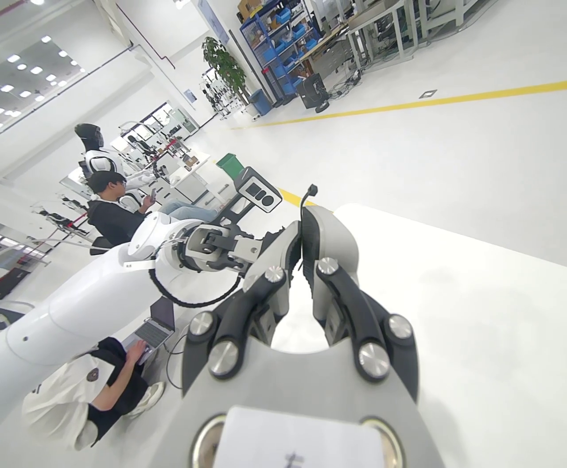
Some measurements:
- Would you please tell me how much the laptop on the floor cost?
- Sorry, the photo can't show that.
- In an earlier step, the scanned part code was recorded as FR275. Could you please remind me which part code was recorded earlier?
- The part code recorded earlier was FR275.
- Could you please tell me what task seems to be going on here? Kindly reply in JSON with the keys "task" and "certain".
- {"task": "no clear task is visible; the gripper is closed or nearly closed near another robot arm", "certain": false}
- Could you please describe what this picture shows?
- A tilted view past a grey gripper shows a white robot arm, a white surface, and a bright workshop where one person sits in a chair and another is on the floor with a laptop.
- farther from camera: the spot @ (231, 163) than point (427, 197)?
- Yes
- Estimate the camera's range to the potted plant @ (223, 62). [meters] No need to be exact.
- 4.3 m
